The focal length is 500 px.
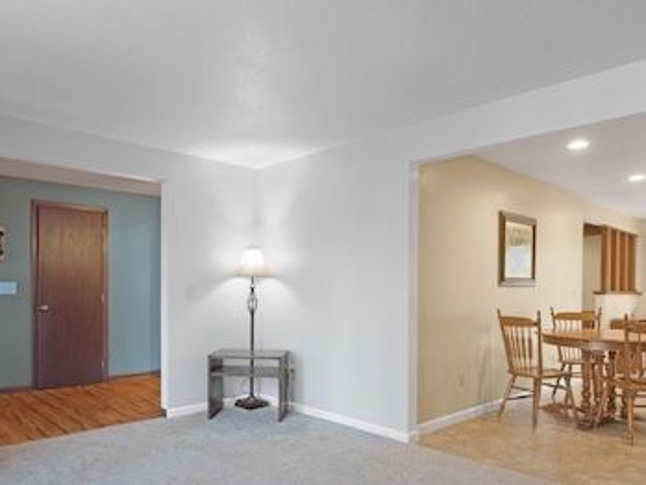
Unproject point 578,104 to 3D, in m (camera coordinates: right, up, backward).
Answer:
(1.42, 0.75, -2.99)

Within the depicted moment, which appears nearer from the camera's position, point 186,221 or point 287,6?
point 287,6

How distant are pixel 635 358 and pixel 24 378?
6021 mm

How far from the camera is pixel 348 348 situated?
421 cm

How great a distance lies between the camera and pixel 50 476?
2872 mm

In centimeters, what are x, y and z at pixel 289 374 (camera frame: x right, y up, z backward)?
(-32, -126, -462)

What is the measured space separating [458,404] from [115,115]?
142 inches

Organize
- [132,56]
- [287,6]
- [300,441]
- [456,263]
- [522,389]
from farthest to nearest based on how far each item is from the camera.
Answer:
[522,389], [456,263], [300,441], [132,56], [287,6]

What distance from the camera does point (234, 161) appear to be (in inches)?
193

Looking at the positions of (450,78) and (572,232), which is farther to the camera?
(572,232)

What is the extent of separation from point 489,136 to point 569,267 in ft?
12.0

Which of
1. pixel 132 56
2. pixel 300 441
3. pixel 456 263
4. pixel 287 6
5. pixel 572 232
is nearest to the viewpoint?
pixel 287 6

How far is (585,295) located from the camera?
307 inches

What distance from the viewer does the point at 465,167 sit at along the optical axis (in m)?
4.59

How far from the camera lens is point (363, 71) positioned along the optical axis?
2887 mm

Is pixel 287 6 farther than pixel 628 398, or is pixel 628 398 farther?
pixel 628 398

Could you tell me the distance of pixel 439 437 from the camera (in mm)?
3875

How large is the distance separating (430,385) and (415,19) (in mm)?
2811

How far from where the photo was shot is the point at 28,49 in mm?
2557

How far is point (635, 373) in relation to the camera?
4306mm

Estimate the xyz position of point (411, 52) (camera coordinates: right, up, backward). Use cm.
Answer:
(44, 94, -267)

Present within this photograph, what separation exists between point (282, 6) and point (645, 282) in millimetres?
8682

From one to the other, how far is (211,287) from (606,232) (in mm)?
5878
